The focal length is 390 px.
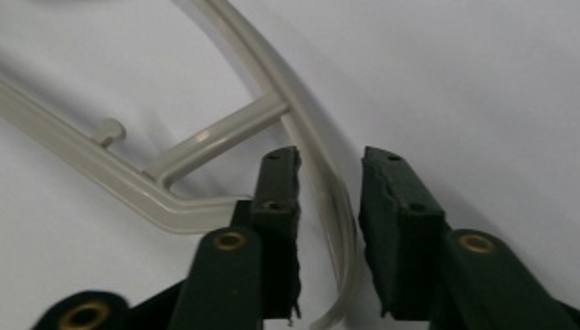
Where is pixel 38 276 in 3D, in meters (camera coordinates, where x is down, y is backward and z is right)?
(0.043, -0.152, -0.097)

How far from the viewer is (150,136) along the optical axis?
0.154m

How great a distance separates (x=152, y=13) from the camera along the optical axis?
0.176 meters

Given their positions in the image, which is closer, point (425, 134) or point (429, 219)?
point (429, 219)

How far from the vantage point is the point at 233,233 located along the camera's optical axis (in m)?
0.073

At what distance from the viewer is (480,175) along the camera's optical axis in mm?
125

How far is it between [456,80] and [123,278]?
140 mm

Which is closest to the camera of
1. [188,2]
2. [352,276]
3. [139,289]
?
[352,276]

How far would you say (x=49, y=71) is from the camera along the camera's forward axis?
0.176 meters

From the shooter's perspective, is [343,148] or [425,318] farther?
[343,148]

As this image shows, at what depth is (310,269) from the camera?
0.405 feet

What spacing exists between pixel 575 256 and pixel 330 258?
7.1 centimetres

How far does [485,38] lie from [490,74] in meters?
0.015

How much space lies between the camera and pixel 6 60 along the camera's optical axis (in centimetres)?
18.4

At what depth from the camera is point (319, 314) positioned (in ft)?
0.435

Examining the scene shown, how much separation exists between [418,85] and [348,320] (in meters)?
0.084

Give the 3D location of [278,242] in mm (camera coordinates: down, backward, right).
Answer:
(15, -76, -2)

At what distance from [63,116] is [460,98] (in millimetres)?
159

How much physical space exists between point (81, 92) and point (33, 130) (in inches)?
0.97

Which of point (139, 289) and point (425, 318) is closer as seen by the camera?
point (425, 318)

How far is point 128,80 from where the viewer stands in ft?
0.544

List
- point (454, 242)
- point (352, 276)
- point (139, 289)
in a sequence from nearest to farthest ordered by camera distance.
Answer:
point (454, 242) < point (352, 276) < point (139, 289)

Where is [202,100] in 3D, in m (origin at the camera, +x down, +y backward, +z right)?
(-0.026, -0.155, -0.035)
